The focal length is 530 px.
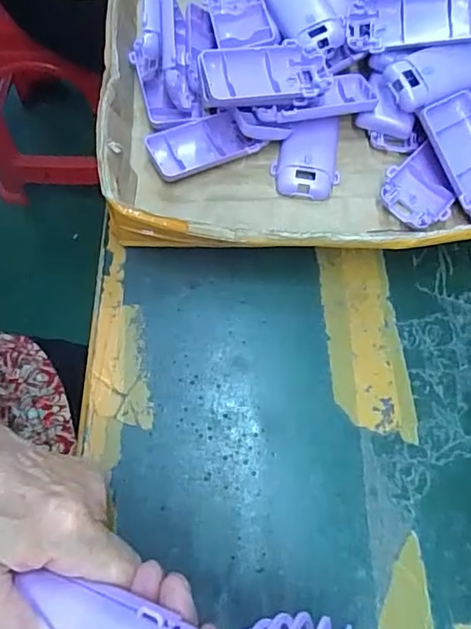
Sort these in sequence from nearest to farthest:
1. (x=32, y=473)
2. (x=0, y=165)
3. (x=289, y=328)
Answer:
(x=32, y=473) → (x=289, y=328) → (x=0, y=165)

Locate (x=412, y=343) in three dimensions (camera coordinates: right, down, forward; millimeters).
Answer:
(118, 16, 363)

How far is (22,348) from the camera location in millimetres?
482

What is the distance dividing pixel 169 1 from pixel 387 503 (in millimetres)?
383

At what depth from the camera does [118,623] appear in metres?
0.227

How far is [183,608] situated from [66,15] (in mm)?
769

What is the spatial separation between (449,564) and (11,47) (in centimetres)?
95.7

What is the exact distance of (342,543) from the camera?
32.5 centimetres

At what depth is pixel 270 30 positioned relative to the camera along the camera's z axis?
0.385m

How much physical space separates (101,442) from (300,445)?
0.398 feet

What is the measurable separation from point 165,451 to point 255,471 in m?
0.055

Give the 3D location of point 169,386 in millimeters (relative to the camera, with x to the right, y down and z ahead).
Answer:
(-43, 43, 348)

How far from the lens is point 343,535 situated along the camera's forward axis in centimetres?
32.6

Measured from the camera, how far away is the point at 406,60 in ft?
1.224

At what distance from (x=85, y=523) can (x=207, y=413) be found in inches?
4.73

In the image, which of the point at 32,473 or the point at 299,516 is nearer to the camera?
the point at 32,473

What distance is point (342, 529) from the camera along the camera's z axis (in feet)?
1.074

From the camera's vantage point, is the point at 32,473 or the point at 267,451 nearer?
the point at 32,473

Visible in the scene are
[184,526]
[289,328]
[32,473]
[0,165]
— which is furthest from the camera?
[0,165]

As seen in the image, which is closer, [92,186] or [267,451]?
[267,451]

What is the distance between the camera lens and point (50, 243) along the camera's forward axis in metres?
1.272

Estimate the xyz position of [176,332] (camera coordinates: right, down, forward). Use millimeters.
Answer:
(-40, 9, 360)

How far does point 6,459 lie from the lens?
0.251m
